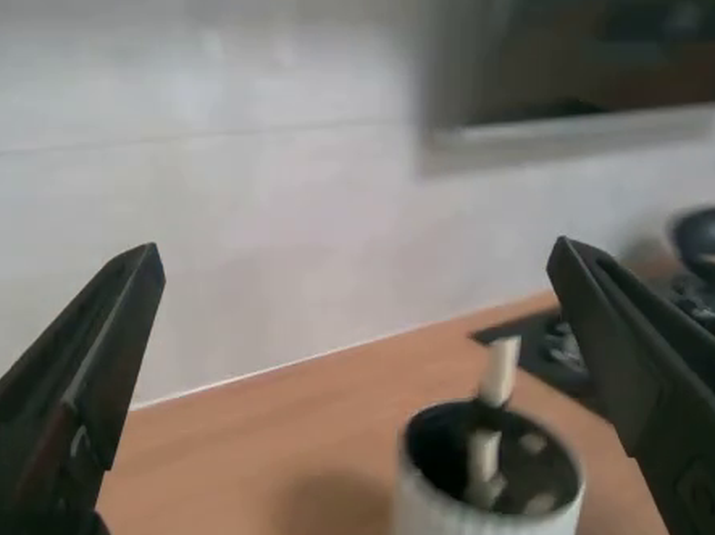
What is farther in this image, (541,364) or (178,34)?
(541,364)

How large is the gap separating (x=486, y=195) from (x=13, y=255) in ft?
2.706

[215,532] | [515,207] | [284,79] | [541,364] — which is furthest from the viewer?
[515,207]

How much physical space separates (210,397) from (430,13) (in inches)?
27.52

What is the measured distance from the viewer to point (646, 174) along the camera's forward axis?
1.258 m

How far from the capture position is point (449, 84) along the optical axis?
35.78 inches

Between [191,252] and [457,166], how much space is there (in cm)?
51.6

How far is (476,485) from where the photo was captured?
432 mm

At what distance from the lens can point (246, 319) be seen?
2.801 feet

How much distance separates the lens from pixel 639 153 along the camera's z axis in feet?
3.980

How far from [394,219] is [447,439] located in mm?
549

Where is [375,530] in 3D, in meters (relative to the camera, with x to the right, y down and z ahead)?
(0.020, 0.294, 0.576)

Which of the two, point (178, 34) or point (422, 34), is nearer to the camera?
point (178, 34)

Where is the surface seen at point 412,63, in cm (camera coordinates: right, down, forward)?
(8.7, -32.8, 85.5)

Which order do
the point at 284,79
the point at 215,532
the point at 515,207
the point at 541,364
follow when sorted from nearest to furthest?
the point at 215,532, the point at 284,79, the point at 541,364, the point at 515,207

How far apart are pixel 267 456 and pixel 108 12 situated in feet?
1.920

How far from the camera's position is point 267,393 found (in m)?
0.820

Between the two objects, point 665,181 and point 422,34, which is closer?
point 422,34

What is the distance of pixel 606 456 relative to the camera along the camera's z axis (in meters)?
0.715

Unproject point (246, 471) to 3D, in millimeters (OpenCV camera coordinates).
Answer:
(-142, 261, 654)

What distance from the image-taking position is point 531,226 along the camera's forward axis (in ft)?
3.882

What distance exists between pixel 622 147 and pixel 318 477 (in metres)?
0.979

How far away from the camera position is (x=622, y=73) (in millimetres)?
858
